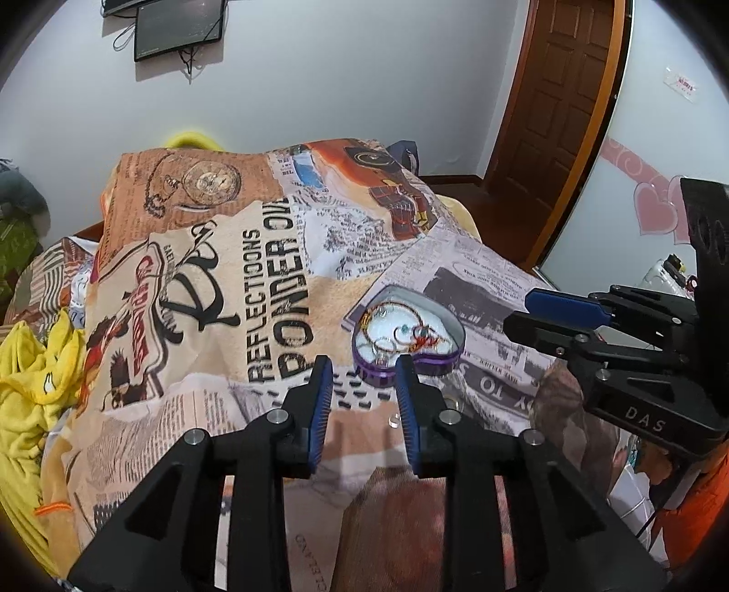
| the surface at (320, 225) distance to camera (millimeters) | 371 |
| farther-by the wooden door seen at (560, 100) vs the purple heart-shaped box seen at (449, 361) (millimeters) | 921 |
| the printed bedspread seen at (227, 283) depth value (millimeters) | 287 |
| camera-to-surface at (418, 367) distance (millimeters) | 234 |
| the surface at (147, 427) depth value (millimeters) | 147 |
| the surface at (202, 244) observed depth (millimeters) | 303 |
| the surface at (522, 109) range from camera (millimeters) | 1447 |
